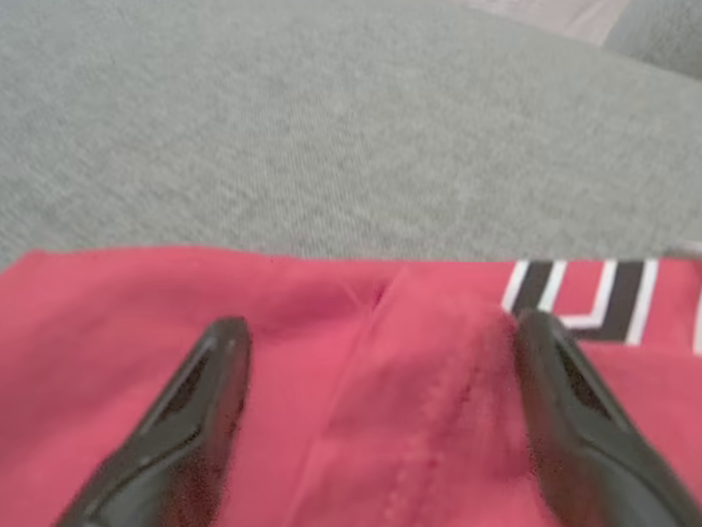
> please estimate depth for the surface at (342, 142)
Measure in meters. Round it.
Roughly 0.16m
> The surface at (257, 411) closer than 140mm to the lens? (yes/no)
Yes
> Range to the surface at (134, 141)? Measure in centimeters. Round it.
Roughly 17cm
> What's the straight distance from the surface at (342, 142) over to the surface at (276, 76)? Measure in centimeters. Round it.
Roughly 4cm
